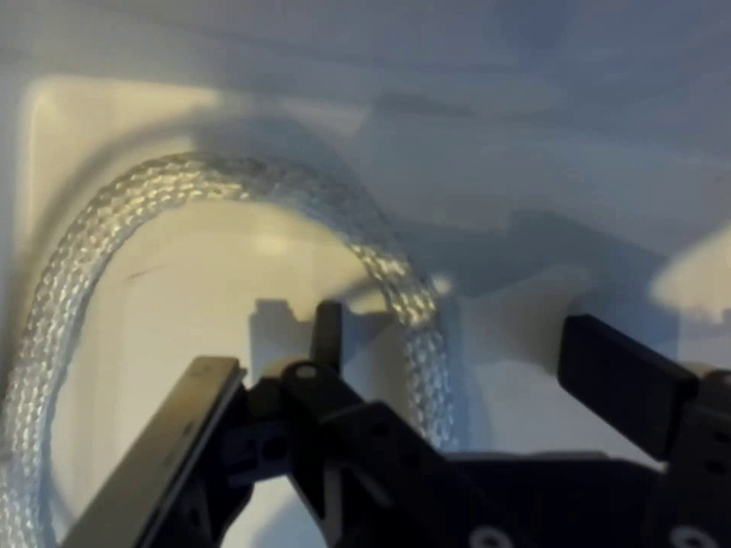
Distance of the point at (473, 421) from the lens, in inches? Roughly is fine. 7 inches or so.
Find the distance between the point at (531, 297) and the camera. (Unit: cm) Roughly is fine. Roughly 16 centimeters.
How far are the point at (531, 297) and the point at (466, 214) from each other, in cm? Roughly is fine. They're about 3 centimeters apart.
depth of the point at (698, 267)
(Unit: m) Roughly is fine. I'd say 0.16 meters.
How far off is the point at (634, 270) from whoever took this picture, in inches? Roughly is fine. Maybe 6 inches.
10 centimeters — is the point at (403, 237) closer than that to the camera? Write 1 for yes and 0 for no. 0
